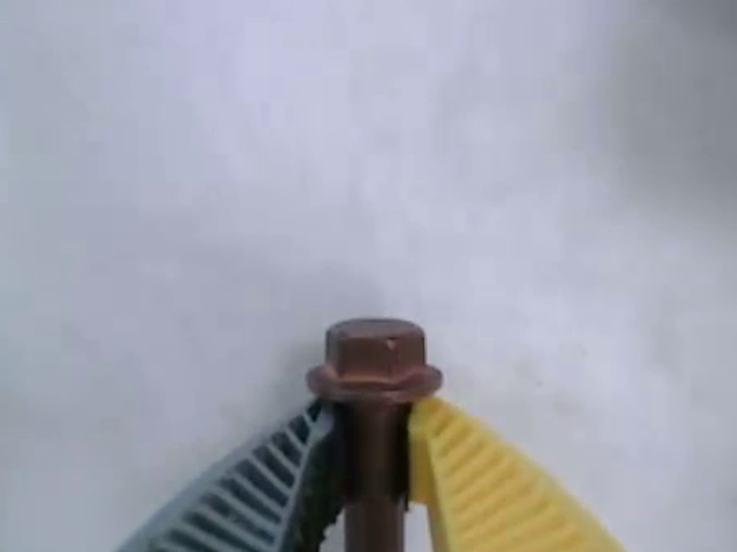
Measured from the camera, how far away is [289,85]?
14.8 cm

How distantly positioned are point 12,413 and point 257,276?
60mm

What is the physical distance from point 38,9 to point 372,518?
116mm

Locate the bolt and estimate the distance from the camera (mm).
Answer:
[372, 367], 122 mm

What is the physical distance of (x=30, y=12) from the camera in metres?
0.15

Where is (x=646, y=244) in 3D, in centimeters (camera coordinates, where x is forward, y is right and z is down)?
(15.2, 5.8, -0.6)

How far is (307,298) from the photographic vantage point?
0.494 feet

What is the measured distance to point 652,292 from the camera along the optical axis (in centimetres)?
15.4

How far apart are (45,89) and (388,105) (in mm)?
69

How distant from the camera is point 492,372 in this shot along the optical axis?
152 millimetres

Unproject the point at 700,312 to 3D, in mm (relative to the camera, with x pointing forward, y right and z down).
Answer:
(156, 71, 8)

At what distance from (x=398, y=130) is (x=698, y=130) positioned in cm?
6.2

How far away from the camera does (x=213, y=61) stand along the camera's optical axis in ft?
0.48

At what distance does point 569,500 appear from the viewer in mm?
101

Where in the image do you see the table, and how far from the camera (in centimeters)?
(207, 89), 14.8 centimeters

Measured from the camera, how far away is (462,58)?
0.488ft
